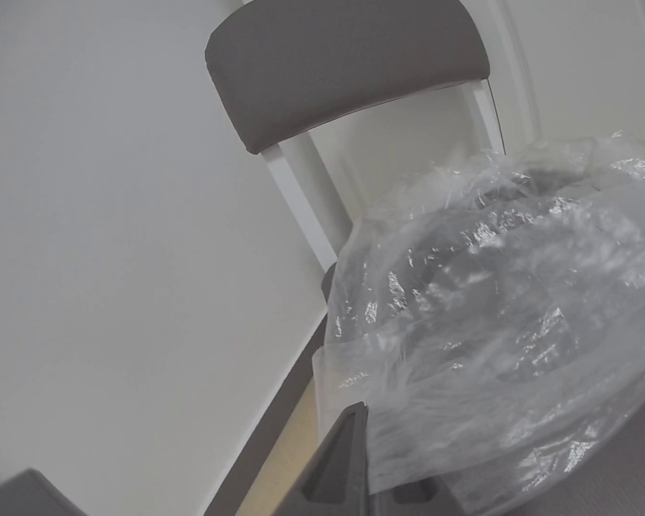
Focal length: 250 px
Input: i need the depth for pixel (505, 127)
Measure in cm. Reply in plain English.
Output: 35 cm.
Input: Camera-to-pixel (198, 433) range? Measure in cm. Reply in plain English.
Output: Roughly 46 cm from the viewpoint.
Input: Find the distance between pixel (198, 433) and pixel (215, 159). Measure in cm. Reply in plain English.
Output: Around 66 cm, point to point.
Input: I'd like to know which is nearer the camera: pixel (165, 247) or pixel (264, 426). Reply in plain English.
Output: Looks like pixel (165, 247).
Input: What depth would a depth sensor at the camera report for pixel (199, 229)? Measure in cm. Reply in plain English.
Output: I'd say 56 cm.
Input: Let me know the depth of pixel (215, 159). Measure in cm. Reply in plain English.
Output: 61 cm or so.
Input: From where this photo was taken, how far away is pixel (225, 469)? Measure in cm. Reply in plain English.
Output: Around 48 cm.
